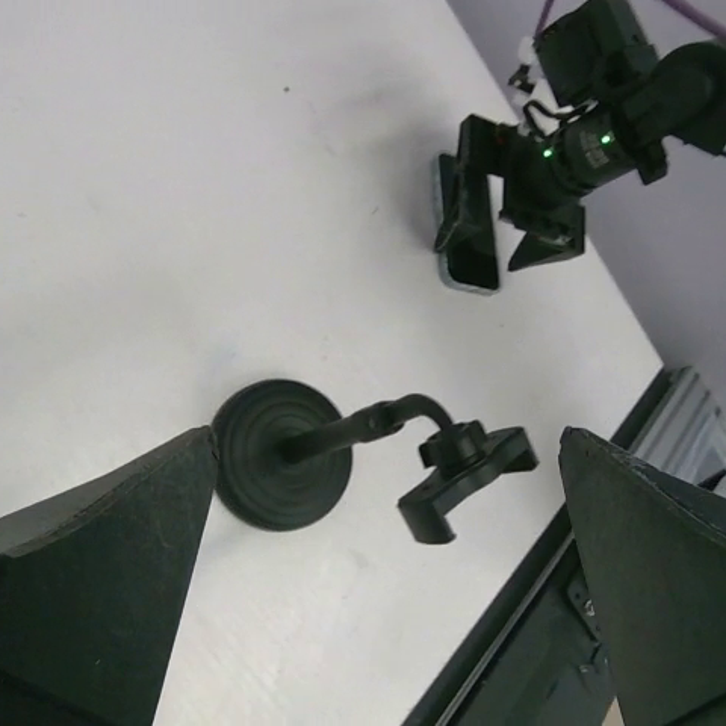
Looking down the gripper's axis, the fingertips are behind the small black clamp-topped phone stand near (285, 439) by 0.154 m.
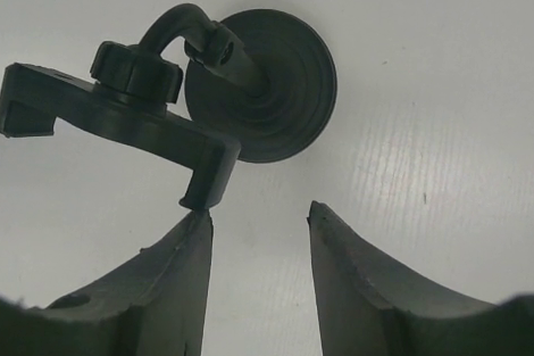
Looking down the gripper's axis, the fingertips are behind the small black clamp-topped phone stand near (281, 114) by 0.142 m.
